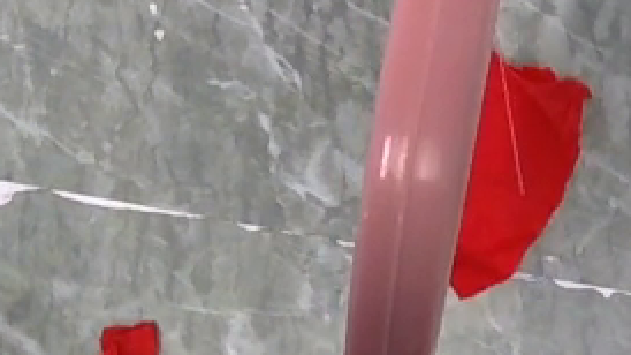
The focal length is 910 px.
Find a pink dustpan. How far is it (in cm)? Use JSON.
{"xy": [443, 28], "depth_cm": 10.1}
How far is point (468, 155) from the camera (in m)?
0.10
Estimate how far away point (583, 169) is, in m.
0.34
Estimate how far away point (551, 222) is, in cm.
34.2
